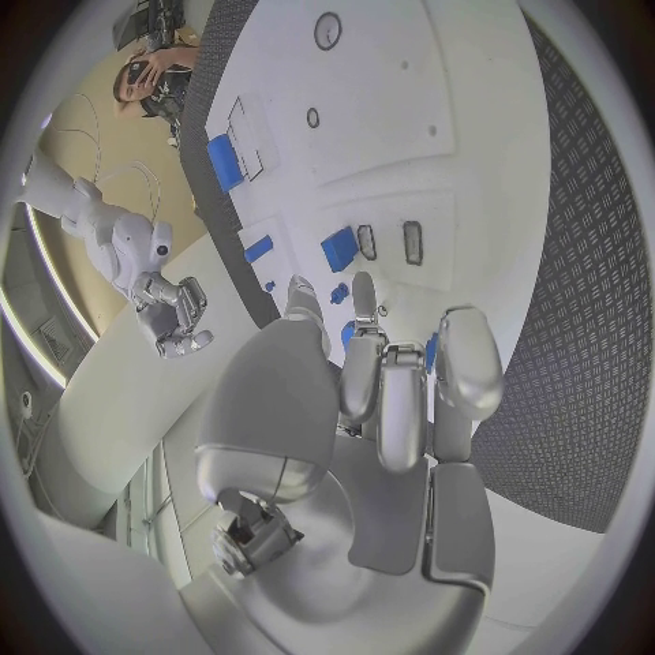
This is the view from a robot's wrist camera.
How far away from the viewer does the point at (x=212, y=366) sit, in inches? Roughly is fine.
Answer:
about 53 inches
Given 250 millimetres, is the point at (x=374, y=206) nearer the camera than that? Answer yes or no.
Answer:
yes
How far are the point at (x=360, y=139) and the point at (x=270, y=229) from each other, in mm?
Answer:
about 152 millimetres
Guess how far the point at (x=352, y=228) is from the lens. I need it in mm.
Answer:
about 133 millimetres
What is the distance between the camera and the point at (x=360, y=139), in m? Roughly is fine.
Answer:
about 0.09 metres
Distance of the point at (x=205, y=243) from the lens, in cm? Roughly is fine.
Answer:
about 118 centimetres
